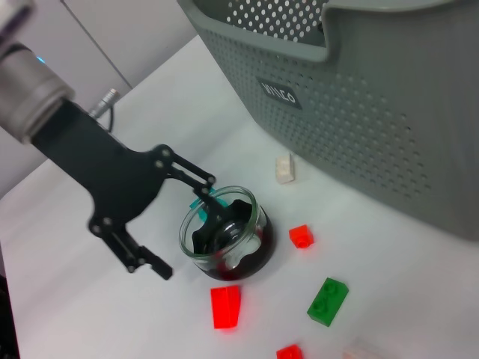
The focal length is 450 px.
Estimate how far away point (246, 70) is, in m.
0.383
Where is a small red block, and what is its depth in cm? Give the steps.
Position in the image: (227, 297)
Edge pixels: (224, 287), (228, 327)
Apparent size = √((228 − 224)² + (327 − 287)²) = 40 px
Physical size ≈ 3.1 cm
Depth = focal length × physical size ÷ apparent size = 450 × 3.1 ÷ 40 = 34.9 cm
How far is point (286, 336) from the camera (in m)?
0.336
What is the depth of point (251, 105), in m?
0.464
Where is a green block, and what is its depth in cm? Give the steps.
Position in the image: (328, 301)
Edge pixels: (316, 321), (339, 282)
Apparent size = √((339 − 316)² + (321 − 282)²) = 45 px
Physical size ≈ 3.3 cm
Depth = focal length × physical size ÷ apparent size = 450 × 3.3 ÷ 45 = 33.0 cm
